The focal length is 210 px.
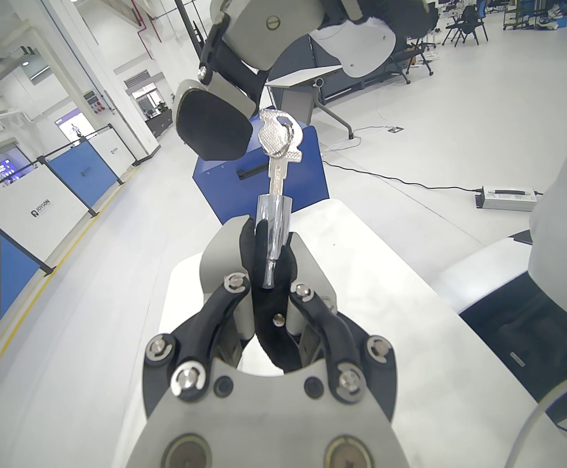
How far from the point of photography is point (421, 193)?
56.51 inches

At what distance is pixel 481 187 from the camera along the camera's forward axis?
129.1 cm

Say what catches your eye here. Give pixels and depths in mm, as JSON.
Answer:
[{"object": "blue cabinet", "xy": [306, 177], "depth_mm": 717}, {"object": "chrome lock cylinder", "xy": [276, 216], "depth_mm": 111}, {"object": "silver key", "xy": [279, 141], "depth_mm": 121}]

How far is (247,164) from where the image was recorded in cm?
66.4

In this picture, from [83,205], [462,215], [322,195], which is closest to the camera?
[322,195]

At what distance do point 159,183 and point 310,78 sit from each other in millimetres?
2914

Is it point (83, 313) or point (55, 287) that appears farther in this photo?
point (55, 287)

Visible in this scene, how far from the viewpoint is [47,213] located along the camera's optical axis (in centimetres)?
287.4

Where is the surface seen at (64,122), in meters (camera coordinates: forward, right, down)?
(4.277, -4.526, -2.540)

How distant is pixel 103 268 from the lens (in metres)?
2.173

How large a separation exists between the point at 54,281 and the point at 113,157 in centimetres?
353.5

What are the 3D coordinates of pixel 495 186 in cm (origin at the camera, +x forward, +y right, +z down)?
(114.7, 130.8, -30.1)

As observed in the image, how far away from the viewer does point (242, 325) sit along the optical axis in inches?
3.53

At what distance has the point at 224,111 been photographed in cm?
14.9

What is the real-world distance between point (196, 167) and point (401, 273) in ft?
2.229

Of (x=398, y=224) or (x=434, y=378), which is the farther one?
(x=398, y=224)

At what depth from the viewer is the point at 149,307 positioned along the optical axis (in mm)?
1503

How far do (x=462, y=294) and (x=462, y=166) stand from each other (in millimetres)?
1426
